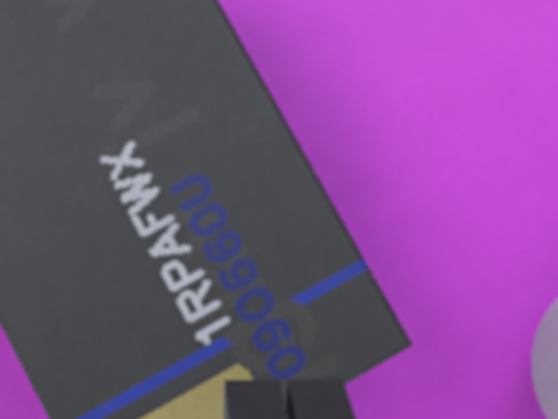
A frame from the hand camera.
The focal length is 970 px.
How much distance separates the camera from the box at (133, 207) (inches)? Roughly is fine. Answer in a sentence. In camera coordinates, the box at (133, 207) has a depth of 5 inches.
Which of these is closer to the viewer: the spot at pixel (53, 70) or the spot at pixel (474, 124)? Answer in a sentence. Looking at the spot at pixel (53, 70) and the spot at pixel (474, 124), the camera sits closer to the spot at pixel (53, 70).
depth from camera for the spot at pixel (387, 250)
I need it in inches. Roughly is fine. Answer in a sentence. The depth of the spot at pixel (387, 250) is 6 inches.
